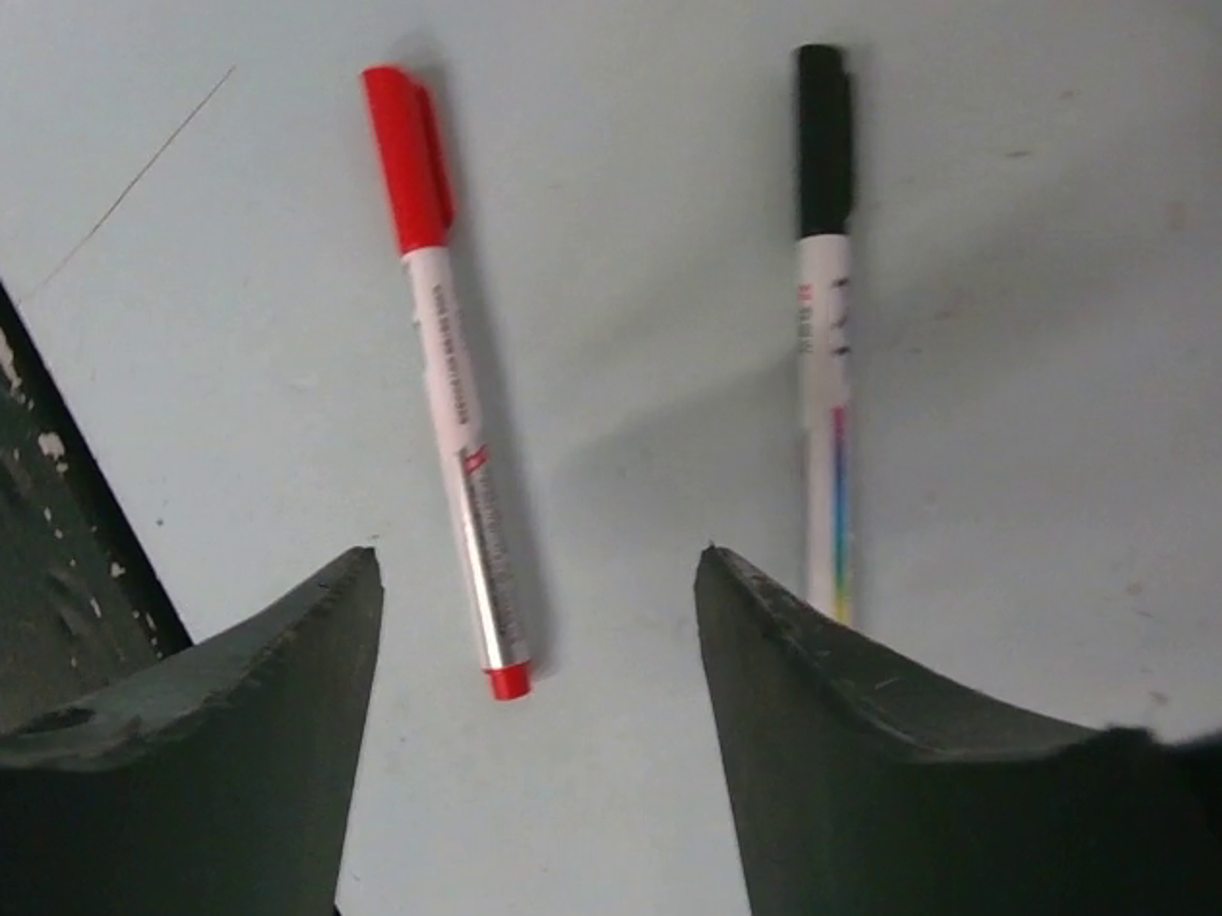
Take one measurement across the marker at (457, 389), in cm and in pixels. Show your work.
True size ≈ 14.2 cm
Endpoints: (393, 67), (519, 696)
Apparent size = √((519 − 393)² + (696 − 67)²) = 641 px
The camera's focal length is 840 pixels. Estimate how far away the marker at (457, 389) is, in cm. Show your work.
Distance from the camera = focal length × true size / apparent size = 840 × 14.2 / 641 = 18.6 cm
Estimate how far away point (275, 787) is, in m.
0.09
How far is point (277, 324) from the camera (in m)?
0.19
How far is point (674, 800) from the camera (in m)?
0.19
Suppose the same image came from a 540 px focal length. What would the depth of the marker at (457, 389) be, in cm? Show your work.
Distance from the camera = focal length × true size / apparent size = 540 × 14.2 / 641 = 12.0 cm
